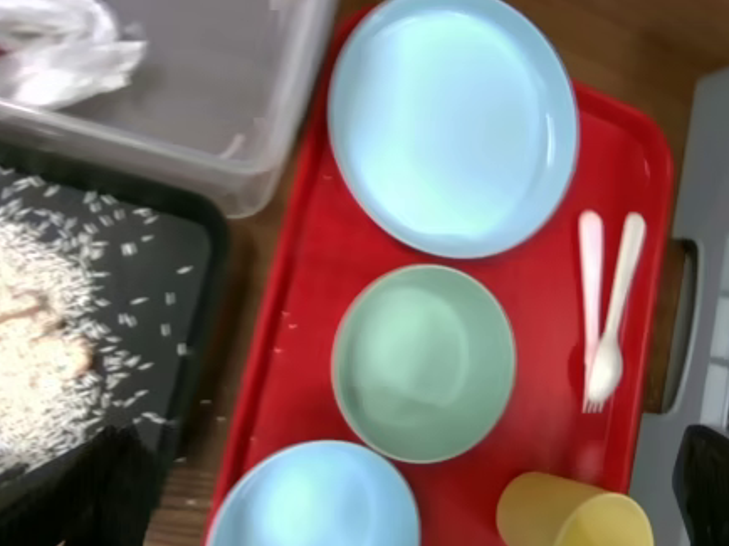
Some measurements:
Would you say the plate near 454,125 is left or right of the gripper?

right

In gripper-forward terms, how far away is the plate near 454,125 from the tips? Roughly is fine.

approx. 32 centimeters

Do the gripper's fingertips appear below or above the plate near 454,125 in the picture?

below

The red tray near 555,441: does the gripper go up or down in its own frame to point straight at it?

down

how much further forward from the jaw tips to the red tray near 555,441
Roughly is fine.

approx. 24 centimeters

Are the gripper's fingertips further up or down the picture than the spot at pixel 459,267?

down

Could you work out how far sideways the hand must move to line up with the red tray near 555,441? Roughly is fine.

11 centimeters to the right

